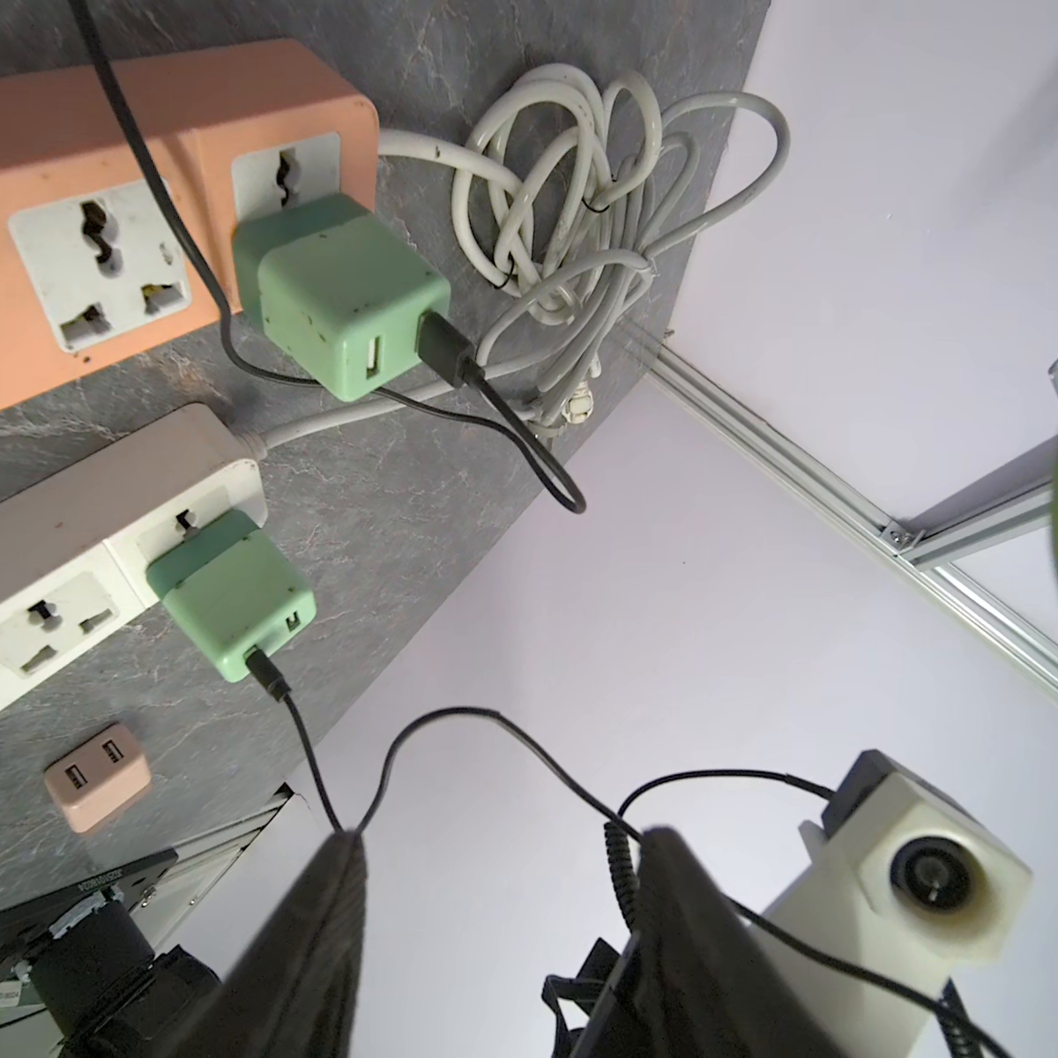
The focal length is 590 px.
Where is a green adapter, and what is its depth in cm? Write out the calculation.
Pixel: (338, 288)
Edges: (281, 348), (387, 228)
Size in the image = √((387 − 281)² + (348 − 228)²) = 160 px
True size ≈ 4.3 cm
Depth = focal length × true size ÷ size in the image = 590 × 4.3 ÷ 160 = 15.9 cm
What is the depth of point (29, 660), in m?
0.197
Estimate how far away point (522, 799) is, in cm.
72.0
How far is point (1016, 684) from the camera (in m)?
0.704
